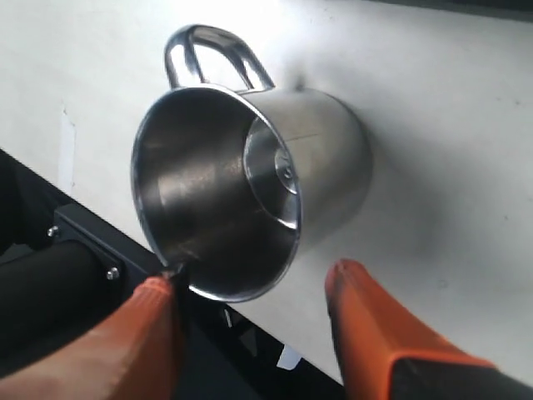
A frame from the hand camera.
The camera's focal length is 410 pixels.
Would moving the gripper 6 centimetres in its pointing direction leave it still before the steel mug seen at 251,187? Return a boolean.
true
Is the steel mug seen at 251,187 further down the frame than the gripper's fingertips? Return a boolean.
false
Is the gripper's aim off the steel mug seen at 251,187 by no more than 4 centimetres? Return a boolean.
true
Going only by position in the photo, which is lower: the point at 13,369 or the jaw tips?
the point at 13,369
